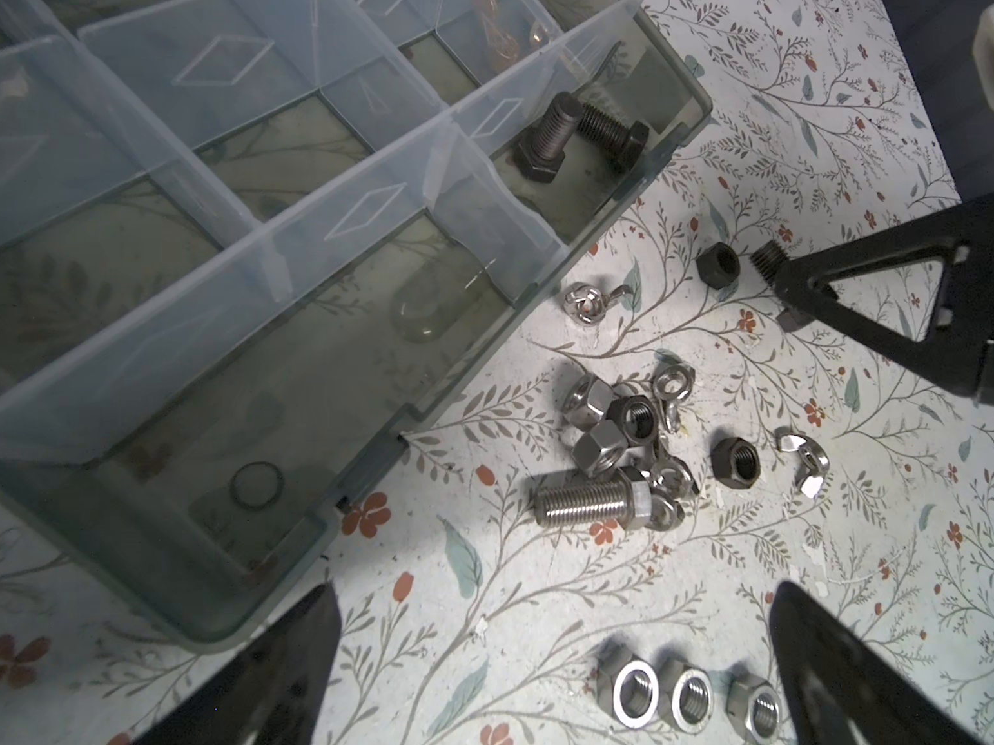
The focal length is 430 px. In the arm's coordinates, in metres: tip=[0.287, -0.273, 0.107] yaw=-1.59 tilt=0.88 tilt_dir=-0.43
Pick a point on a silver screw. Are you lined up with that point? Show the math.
Silver screw: pixel (584, 502)
Where the gripper would land, going straight down: (455, 564)
Error right in the image ≈ 0.050 m
Error up in the image ≈ 0.022 m
Image right, in the arm's axes = (cos(yaw), sin(yaw)) = (cos(-1.59), sin(-1.59)) = (-0.019, -1.000)
Image up, in the arm's axes = (-sin(yaw), cos(yaw)) = (1.000, -0.019)
Move = error right * image right + error up * image up = 0.050 * (-0.019, -1.000) + 0.022 * (1.000, -0.019) = (0.021, -0.050) m
Target = tip + move = (0.287, -0.273) + (0.021, -0.050) = (0.308, -0.323) m
Distance to move = sqrt(0.021^2 + (-0.050)^2) = 0.054 m
Lined up (within 0.02 m)? 0.054 >= 0.02, so no
